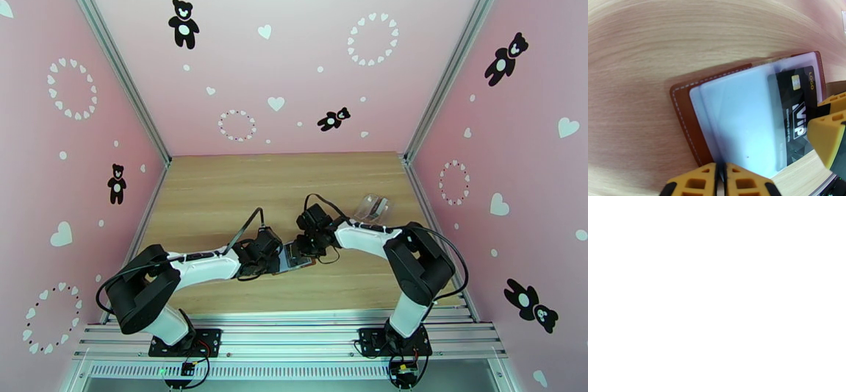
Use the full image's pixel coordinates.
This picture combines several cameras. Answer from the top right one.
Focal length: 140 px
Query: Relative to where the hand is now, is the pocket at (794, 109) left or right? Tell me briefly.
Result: The lateral correction needed for the pocket at (794, 109) is to the right.
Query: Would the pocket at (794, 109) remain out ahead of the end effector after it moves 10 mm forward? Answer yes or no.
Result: Yes.
